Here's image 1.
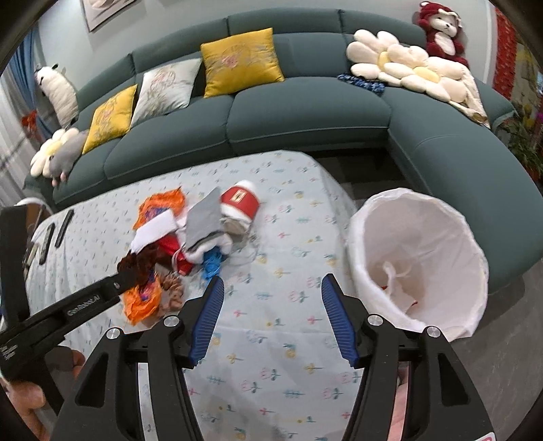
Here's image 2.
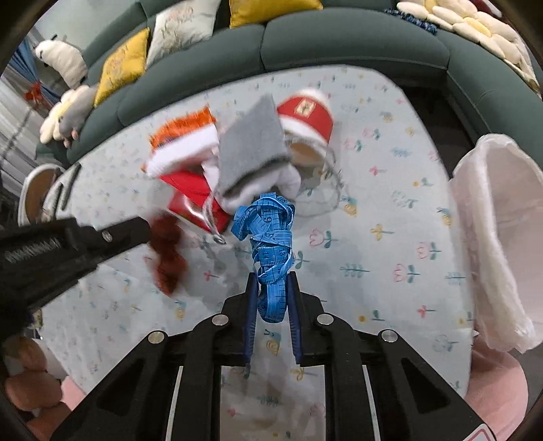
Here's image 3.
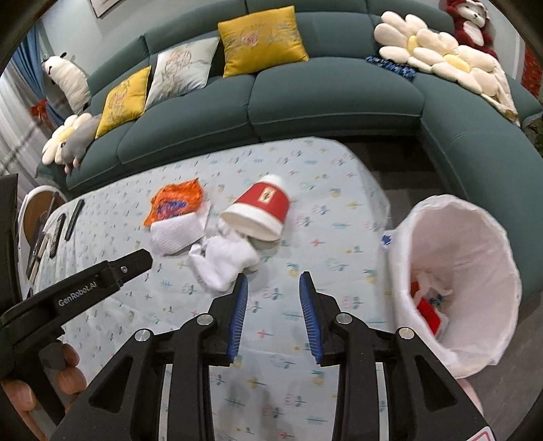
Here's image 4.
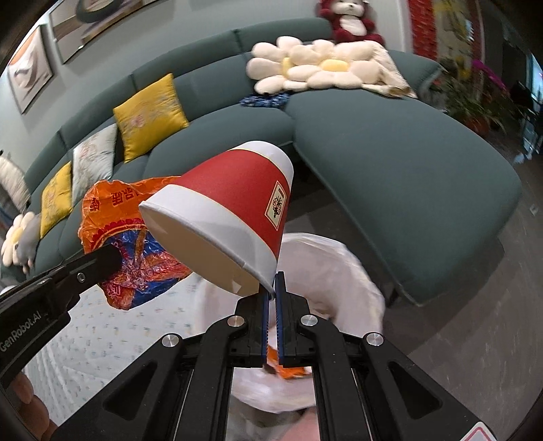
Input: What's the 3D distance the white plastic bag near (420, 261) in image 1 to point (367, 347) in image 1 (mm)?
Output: 416
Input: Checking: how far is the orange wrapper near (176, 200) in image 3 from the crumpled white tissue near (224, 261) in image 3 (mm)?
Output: 181
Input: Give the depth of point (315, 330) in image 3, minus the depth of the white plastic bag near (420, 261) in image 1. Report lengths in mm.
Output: -292
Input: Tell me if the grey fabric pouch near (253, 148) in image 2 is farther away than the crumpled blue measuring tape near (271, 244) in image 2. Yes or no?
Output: yes
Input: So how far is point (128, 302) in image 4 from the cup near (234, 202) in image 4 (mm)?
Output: 100
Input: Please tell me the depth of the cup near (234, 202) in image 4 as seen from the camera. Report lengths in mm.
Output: 95
